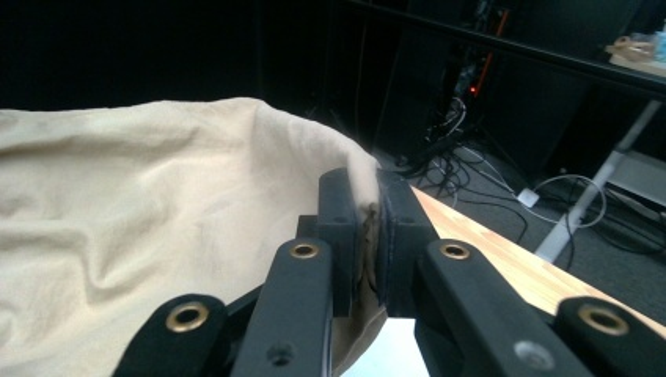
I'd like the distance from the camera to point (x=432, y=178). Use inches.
64.7 in.
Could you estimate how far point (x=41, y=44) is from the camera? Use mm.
701 mm.
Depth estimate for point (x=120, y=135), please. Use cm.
21.2 cm.
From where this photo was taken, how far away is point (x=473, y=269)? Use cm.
6.4 cm.
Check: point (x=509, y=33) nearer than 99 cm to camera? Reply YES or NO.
NO.
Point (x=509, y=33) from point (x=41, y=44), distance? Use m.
1.670 m.
